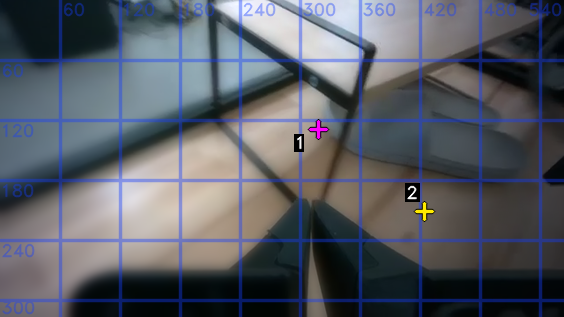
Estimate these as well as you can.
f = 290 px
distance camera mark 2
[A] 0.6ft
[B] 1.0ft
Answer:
B
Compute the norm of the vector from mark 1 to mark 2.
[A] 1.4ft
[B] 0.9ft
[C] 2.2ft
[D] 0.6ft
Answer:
D
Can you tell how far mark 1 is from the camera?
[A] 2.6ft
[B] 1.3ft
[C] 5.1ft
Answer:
B
